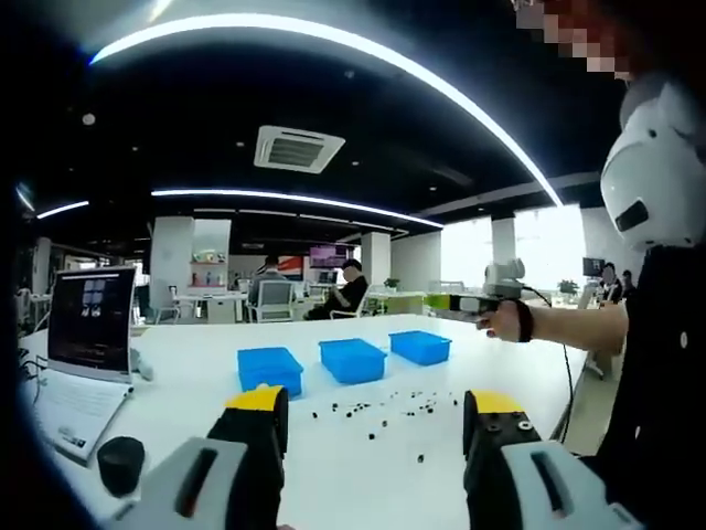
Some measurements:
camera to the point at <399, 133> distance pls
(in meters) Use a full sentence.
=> From the viewpoint of this photo, the point at <399, 133> is 2.17 m away.
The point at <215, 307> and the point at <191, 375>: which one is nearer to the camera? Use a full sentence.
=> Of the point at <215, 307> and the point at <191, 375>, the one in front from the camera's view is the point at <191, 375>.
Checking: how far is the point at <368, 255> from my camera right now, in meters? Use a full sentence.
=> From the lens, the point at <368, 255> is about 5.34 m away.
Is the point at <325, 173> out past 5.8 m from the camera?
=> No
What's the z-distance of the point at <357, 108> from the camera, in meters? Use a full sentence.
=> The depth of the point at <357, 108> is 1.76 m.
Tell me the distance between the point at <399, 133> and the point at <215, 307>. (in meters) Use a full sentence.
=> The segment joining the point at <399, 133> and the point at <215, 307> has a length of 3.15 m.
